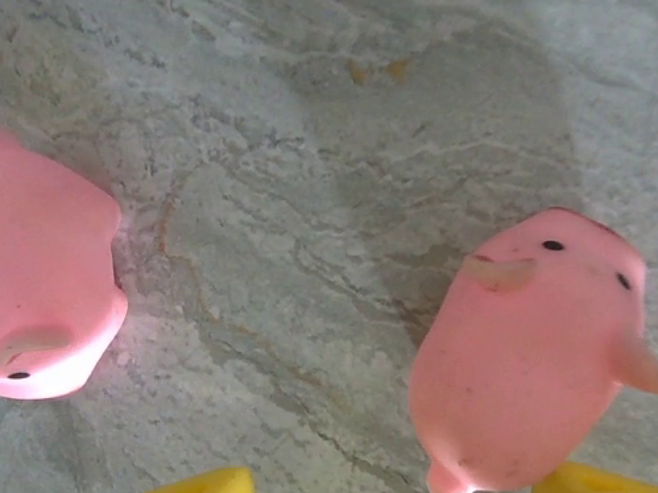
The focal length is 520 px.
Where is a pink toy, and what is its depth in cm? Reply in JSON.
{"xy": [45, 303], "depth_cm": 8.6}
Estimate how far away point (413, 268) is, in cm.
9.9
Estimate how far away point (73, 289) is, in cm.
9.0
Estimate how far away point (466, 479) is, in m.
0.083
